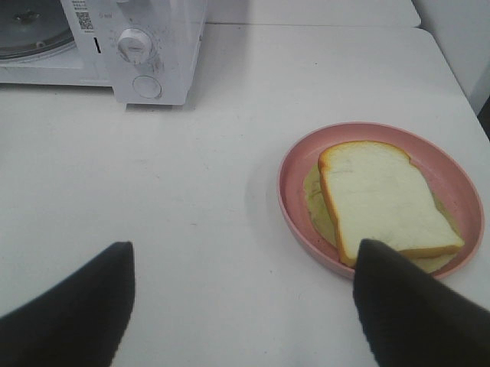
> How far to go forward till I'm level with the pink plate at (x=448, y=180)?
29.5 cm
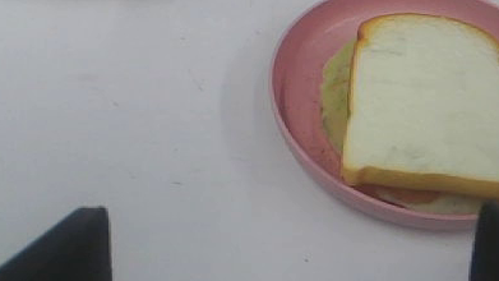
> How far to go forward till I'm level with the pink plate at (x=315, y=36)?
36.4 cm
